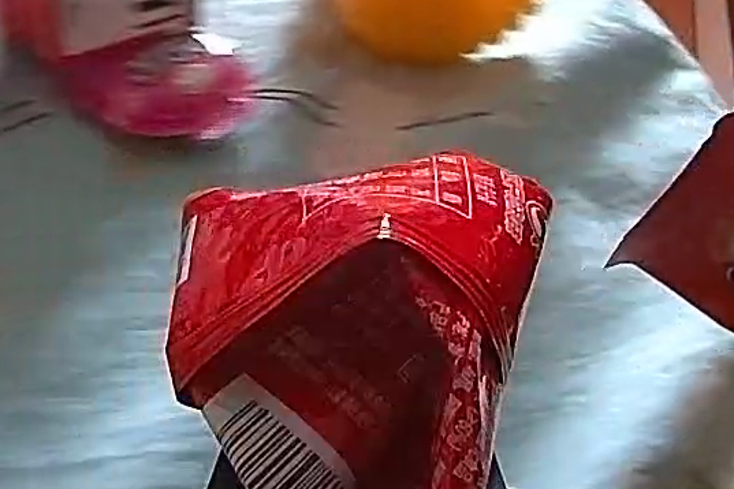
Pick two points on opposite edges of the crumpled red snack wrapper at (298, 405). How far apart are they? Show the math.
Real size: about 3.7 cm
Opposite edges: (174, 389), (495, 431)
Size in the image = sqrt((495 - 174)^2 + (431 - 389)^2) = 324 px
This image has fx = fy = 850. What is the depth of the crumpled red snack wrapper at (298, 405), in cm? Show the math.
Distance = focal length * real size / size in the image = 850 * 3.7 / 324 = 9.7 cm
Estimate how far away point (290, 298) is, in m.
0.093
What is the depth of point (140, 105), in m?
0.213
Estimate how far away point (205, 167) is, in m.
0.215
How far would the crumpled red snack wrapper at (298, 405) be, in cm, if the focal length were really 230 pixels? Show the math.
Distance = focal length * real size / size in the image = 230 * 3.7 / 324 = 2.6 cm
